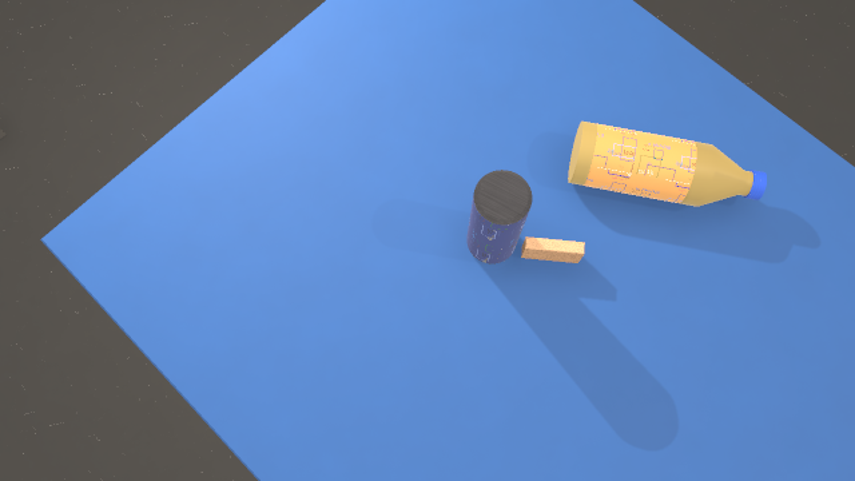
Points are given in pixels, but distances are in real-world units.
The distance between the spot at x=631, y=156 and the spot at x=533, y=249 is 0.137 meters.
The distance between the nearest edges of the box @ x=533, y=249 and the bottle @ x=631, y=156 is 0.066 meters.
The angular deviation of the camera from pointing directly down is 18 degrees.
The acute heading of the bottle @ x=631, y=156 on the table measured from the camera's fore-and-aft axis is 78 degrees.
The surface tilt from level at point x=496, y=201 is 0 degrees.
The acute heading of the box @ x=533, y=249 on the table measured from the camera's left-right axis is 6 degrees.
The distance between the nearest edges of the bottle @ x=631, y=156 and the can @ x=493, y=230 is 0.074 meters.
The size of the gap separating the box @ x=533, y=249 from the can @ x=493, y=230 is 0.007 meters.
